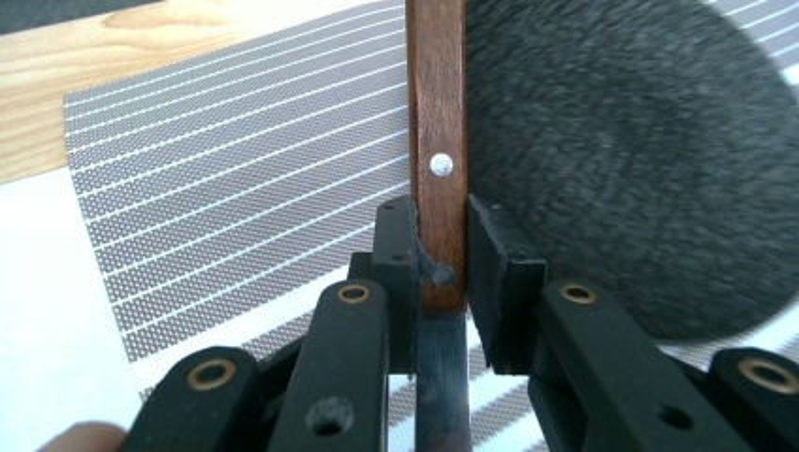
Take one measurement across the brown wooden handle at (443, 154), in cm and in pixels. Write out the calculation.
Real size ≈ 1.2 cm
Edge pixels: (412, 156), (467, 154)
Size in the image = √((467 − 412)² + (156 − 154)²) = 55 px
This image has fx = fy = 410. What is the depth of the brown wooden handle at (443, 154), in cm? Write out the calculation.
Distance = focal length × real size / size in the image = 410 × 1.2 / 55 = 8.9 cm
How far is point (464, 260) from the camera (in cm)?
9.4
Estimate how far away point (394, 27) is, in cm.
23.7
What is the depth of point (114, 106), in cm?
20.1
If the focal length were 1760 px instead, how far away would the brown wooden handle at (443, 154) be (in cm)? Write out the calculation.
Distance = focal length × real size / size in the image = 1760 × 1.2 / 55 = 38.4 cm
